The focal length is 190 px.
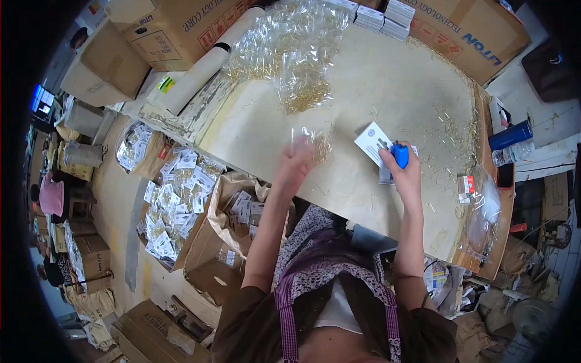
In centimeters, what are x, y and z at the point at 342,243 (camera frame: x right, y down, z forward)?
(11.1, 18.0, 54.2)

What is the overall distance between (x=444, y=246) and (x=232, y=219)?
2.658 feet

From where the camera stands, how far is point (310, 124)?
0.436m

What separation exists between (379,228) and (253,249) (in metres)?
0.290

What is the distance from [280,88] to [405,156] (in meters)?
0.339

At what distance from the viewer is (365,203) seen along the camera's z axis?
41.5 centimetres

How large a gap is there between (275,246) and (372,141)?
287 millimetres

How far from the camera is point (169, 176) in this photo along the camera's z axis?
65.6cm

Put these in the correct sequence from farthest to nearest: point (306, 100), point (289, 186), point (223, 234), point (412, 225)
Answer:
point (223, 234)
point (306, 100)
point (289, 186)
point (412, 225)

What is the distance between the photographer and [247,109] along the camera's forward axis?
1.465ft

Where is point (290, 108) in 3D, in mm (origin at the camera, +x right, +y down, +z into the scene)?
(-39, -190, 434)

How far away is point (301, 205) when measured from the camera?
0.694 meters

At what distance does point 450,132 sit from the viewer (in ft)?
1.439

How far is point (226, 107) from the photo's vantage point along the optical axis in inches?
17.66

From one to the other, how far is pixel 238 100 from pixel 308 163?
0.912 ft

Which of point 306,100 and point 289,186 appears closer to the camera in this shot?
point 289,186

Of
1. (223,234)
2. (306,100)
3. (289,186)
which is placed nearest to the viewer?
(289,186)

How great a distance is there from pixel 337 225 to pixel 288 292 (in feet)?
1.202

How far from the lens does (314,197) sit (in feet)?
1.373

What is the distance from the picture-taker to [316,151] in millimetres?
376

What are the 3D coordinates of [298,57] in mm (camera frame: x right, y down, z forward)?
(-22, -352, 425)

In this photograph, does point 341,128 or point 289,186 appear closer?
point 289,186
